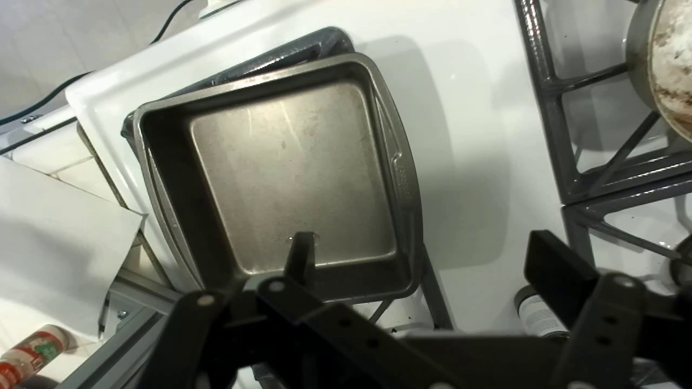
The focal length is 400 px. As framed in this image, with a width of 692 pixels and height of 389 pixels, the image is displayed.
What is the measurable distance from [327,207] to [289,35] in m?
0.170

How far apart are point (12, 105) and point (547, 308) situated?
2.016 m

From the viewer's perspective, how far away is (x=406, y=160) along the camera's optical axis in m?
0.323

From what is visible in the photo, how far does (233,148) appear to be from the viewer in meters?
0.394

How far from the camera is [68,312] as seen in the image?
1.509ft

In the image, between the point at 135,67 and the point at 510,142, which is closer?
the point at 510,142

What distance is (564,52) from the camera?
36.1 cm

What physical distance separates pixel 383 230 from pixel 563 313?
270 mm

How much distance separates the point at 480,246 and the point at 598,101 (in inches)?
6.98

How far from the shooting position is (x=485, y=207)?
1.337 ft

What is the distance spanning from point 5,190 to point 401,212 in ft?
1.527

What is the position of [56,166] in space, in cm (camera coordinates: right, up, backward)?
(-33.7, 3.5, -45.9)

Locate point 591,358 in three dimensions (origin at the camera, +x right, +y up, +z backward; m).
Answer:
(0.047, -0.031, -0.077)

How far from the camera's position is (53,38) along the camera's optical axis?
146.5 cm

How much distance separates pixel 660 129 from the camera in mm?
350

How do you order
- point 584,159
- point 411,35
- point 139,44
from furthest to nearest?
point 139,44
point 584,159
point 411,35

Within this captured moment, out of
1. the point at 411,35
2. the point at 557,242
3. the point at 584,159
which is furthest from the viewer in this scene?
the point at 584,159

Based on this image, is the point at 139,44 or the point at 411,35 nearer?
the point at 411,35

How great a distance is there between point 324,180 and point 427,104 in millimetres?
125

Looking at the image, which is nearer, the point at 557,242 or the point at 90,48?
the point at 557,242

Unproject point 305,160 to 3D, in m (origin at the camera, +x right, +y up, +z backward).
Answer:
(-0.043, 0.036, -0.387)

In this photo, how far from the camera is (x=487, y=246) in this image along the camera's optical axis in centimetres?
42.2

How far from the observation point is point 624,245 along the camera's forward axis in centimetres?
40.0
